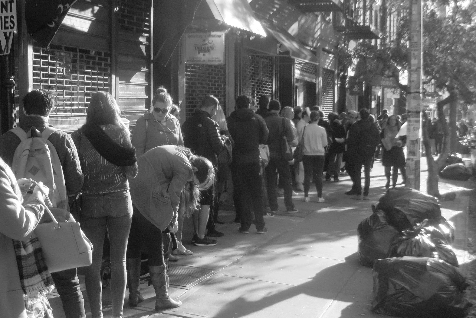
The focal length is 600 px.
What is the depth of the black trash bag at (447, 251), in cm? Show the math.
Endpoints: (435, 238), (458, 267)
True size ≈ 34.8 cm
Apparent size = √((458 − 435)² + (267 − 238)²) = 37 px
Depth = focal length × true size / apparent size = 600 × 34.8 / 37 = 564.3 cm
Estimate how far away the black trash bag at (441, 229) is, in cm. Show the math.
Endpoints: (425, 227), (453, 242)
True size ≈ 33.8 cm
Apparent size = √((453 − 425)² + (242 − 227)²) = 32 px
Depth = focal length × true size / apparent size = 600 × 33.8 / 32 = 633.8 cm
